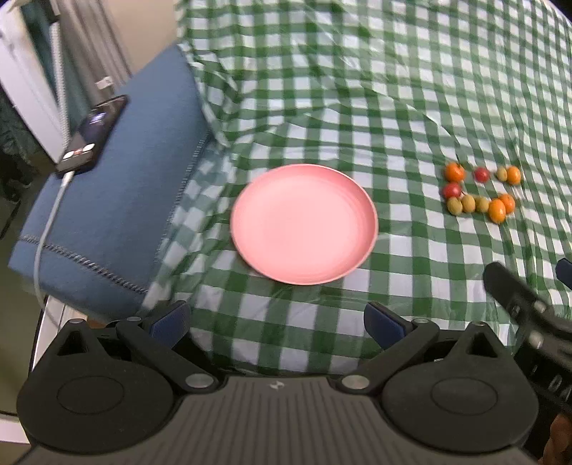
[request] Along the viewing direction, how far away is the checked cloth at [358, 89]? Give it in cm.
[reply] ~49.3 cm
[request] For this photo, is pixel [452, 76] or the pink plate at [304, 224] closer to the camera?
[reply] the pink plate at [304, 224]
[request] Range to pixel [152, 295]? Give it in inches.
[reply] ~11.2 in
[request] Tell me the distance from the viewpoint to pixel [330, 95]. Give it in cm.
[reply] ~52.1 cm
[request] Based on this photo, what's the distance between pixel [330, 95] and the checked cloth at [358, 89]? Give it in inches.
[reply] ~2.5 in
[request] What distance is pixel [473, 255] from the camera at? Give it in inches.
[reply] ~12.5 in
